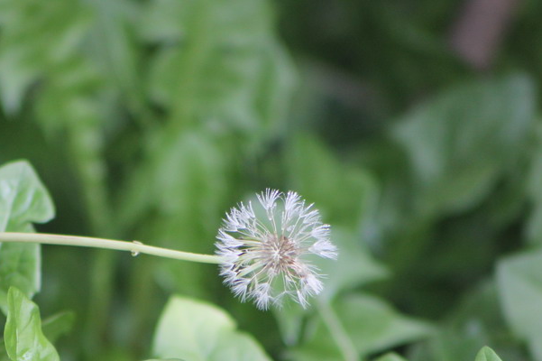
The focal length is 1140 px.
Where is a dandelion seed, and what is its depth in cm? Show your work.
Position in the image: (273, 249)
Edges: (235, 295), (311, 205)
Apparent span = sqrt((311 - 235)^2 + (295 - 205)^2) = 118 px
Real span: about 3.8 cm
Depth = focal length * real span / apparent span = 1140 * 3.8 / 118 = 36.7 cm
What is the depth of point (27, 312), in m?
0.359
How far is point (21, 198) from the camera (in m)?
0.400
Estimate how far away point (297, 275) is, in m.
0.364
